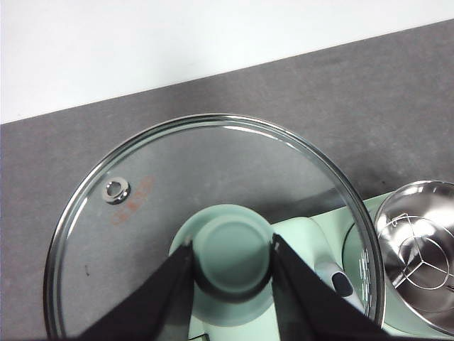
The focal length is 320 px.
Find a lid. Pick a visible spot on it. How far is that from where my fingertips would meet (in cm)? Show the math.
Where the fingertips would meet: at (234, 248), depth ≈ 12.3 cm
Lid: at (140, 204), depth ≈ 17.1 cm
Forward = object depth - fingertip depth = 17.1 - 12.3 = 4.8 cm
Right of the fingertips ≈ -4.9 cm
Down from the fingertips ≈ -1.2 cm
Total distance = sqrt(forward^2 + right^2 + down^2) = sqrt(4.8^2 + (-4.9)^2 + (-1.2)^2) = 7.0 cm
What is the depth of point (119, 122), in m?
0.550
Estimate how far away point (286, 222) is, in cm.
39.6
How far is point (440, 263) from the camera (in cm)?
38.5
